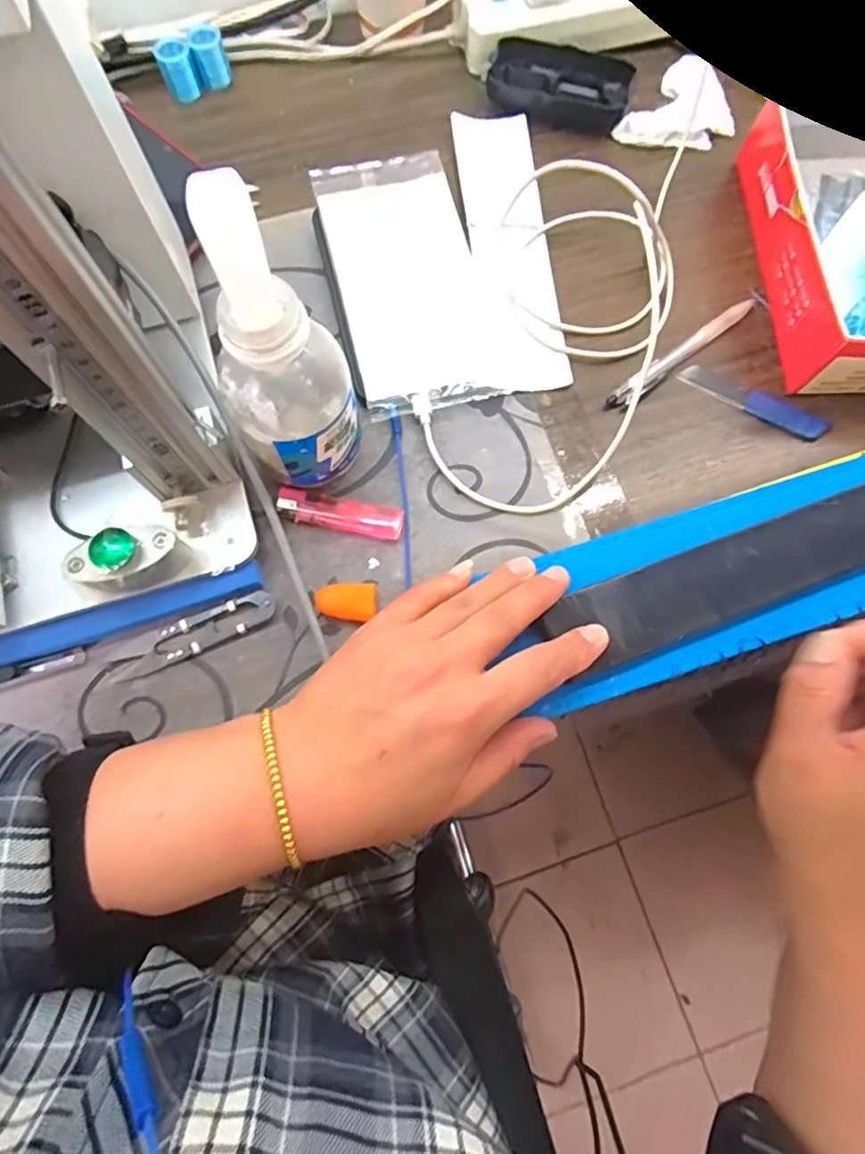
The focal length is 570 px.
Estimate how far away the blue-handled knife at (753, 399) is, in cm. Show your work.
Opposite edges: (682, 370), (825, 435)
True size across the line of sight ≈ 10.7 cm
Size in pixels = √((825 − 682)² + (435 − 370)²) = 157 px
Distance from the camera = focal length × true size ÷ size in pixels = 570 × 10.7 ÷ 157 = 38.8 cm
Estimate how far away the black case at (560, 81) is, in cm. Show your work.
Opposite edges: (487, 71), (628, 102)
True size across the line of sight ≈ 11.1 cm
Size in pixels = √((628 − 487)² + (102 − 71)²) = 144 px
Distance from the camera = focal length × true size ÷ size in pixels = 570 × 11.1 ÷ 144 = 43.9 cm
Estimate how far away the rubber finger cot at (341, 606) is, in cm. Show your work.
Opposite edges: (314, 604), (378, 603)
True size across the line of sight ≈ 3.8 cm
Size in pixels = √((378 − 314)² + (604 − 603)²) = 64 px
Distance from the camera = focal length × true size ÷ size in pixels = 570 × 3.8 ÷ 64 = 33.8 cm
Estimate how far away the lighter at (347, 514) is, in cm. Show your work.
Opposite edges: (275, 502), (402, 529)
True size across the line of sight ≈ 8.2 cm
Size in pixels = √((402 − 275)² + (529 − 502)²) = 130 px
Distance from the camera = focal length × true size ÷ size in pixels = 570 × 8.2 ÷ 130 = 36.0 cm
